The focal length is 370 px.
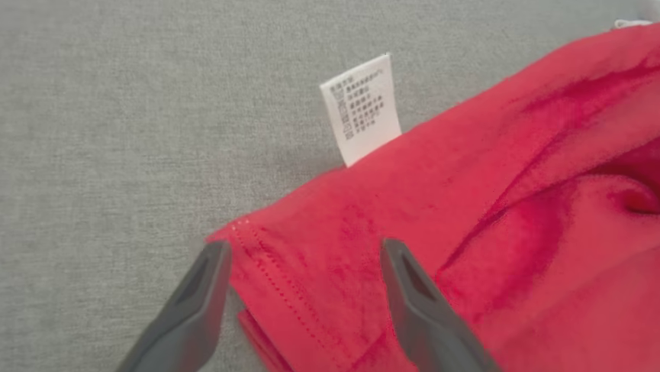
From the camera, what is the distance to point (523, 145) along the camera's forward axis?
0.524 ft

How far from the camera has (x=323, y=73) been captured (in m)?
0.203

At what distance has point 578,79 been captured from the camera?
0.166m

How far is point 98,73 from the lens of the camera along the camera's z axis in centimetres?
16.9

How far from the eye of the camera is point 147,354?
2.52 inches

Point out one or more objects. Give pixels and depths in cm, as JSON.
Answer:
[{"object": "garment", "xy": [510, 193], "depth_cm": 15.4}]

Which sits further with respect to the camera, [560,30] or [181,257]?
[560,30]

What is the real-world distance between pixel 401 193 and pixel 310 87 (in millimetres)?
84

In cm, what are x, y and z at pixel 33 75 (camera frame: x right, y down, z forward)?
(-13.1, -4.9, 16.1)

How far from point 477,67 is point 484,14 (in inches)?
2.64

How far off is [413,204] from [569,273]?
0.196ft

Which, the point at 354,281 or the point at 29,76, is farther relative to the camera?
the point at 29,76

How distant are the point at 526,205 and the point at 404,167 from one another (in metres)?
0.055

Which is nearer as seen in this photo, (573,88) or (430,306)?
(430,306)

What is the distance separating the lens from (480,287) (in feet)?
0.445

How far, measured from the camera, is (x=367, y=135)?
0.144m

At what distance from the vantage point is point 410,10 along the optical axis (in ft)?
0.850

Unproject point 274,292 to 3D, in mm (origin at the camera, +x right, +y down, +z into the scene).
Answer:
(-19, 36, 122)
